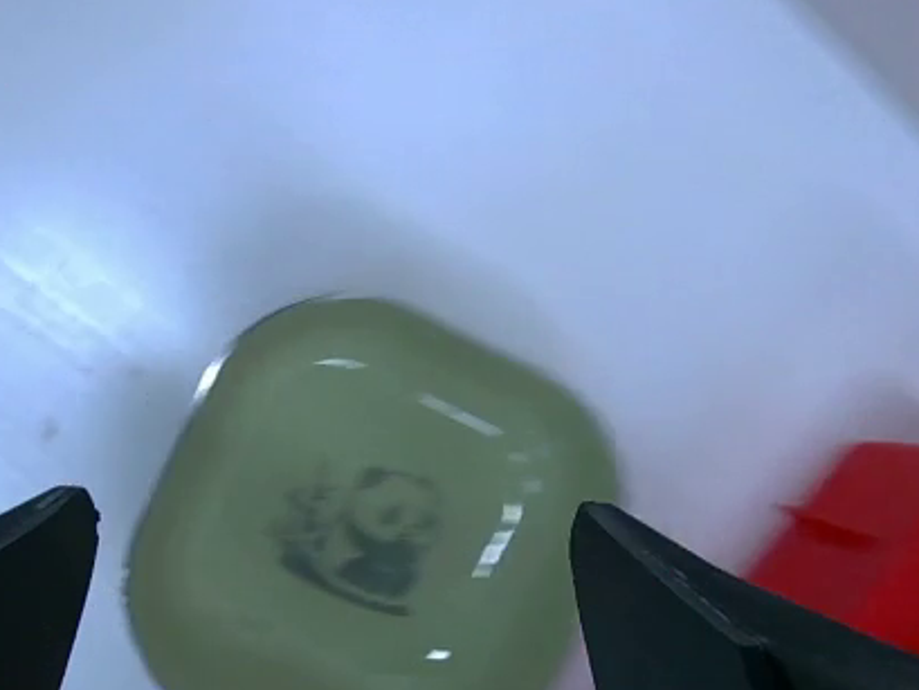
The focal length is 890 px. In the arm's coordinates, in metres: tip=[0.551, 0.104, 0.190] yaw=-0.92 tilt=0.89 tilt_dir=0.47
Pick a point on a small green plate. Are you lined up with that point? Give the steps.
Small green plate: at (351, 592)
Spot straight below the gripper: (253, 458)
Error right in the image ≈ 0.035 m
Error up in the image ≈ -0.048 m
Image right, in the arm's axes = (cos(yaw), sin(yaw)) = (cos(-0.92), sin(-0.92)) = (0.606, -0.796)
Image up, in the arm's axes = (-sin(yaw), cos(yaw)) = (0.796, 0.606)
Move = error right · image right + error up · image up = 0.035 · (0.606, -0.796) + (-0.048) · (0.796, 0.606) = (-0.017, -0.057) m
New position = tip + move = (0.551, 0.104) + (-0.017, -0.057) = (0.534, 0.047) m
Length of the move = √((-0.017)² + (-0.057)²) = 0.059 m
Lined up (within 0.02 m)? 0.059 ≥ 0.02, so no
